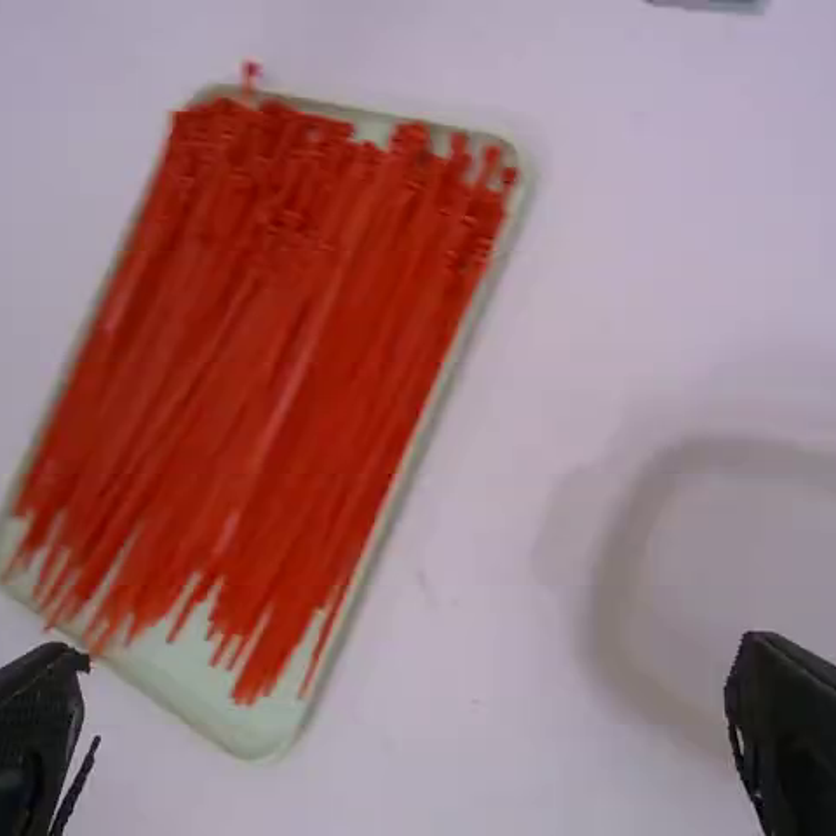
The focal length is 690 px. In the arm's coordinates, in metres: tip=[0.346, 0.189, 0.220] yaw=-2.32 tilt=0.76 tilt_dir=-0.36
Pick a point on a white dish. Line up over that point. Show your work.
White dish: at (786, 558)
Spot straight below the gripper: (597, 614)
Offset right in the picture ≈ 0.084 m
Offset up in the picture ≈ 0.024 m
Picture right, in the arm's axes = (cos(yaw), sin(yaw)) = (cos(-2.32), sin(-2.32)) = (-0.681, -0.732)
Picture up, in the arm's axes = (-sin(yaw), cos(yaw)) = (0.732, -0.681)
Move = offset right · picture right + offset up · picture up = 0.084 · (-0.681, -0.732) + 0.024 · (0.732, -0.681) = (-0.040, -0.078) m
Goal = tip + move = (0.346, 0.189) + (-0.040, -0.078) = (0.306, 0.111) m
Distance to move = √((-0.040)² + (-0.078)²) = 0.088 m
Lined up before moving (within 0.02 m)? 0.088 ≥ 0.02, so no
